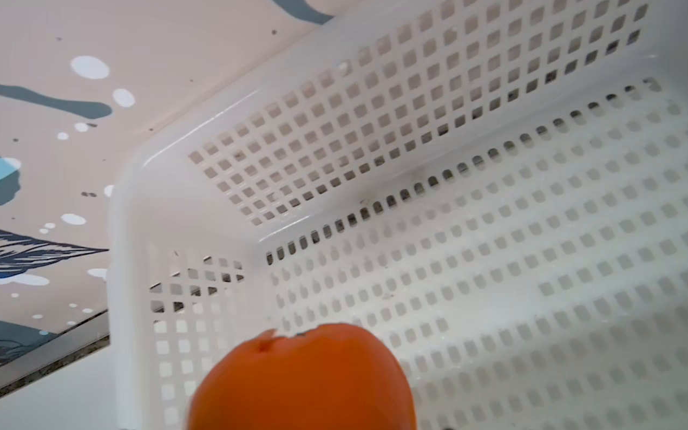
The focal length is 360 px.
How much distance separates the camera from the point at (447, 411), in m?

0.210 m.

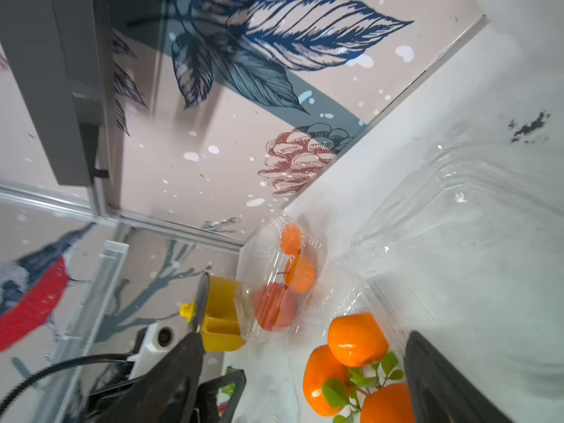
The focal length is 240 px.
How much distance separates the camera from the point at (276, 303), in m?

0.402 m.

